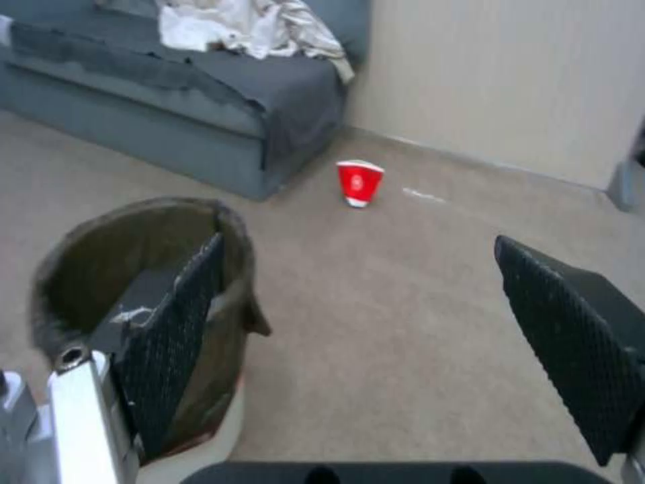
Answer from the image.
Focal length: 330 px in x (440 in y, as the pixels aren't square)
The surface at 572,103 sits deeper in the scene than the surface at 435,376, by 0.629 m.
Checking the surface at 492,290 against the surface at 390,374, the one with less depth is the surface at 390,374.
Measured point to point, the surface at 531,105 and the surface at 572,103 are 0.142 m apart.
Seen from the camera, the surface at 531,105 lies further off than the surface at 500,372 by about 0.655 m.
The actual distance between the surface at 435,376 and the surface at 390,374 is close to 0.090 m.
